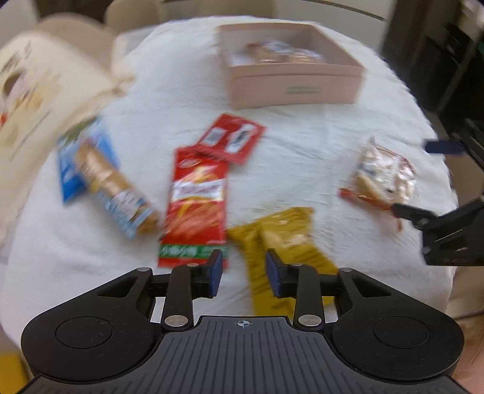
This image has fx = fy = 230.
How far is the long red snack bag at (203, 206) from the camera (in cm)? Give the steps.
True span ≈ 5.6 cm
Opposite edges: (168, 206), (225, 207)
Apparent span = sqrt((225 - 168)^2 + (207 - 206)^2) = 57 px
Depth = focal length * true span / apparent span = 230 * 5.6 / 57 = 22.6 cm
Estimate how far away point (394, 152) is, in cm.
25.7
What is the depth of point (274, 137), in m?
0.267
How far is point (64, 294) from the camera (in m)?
0.173
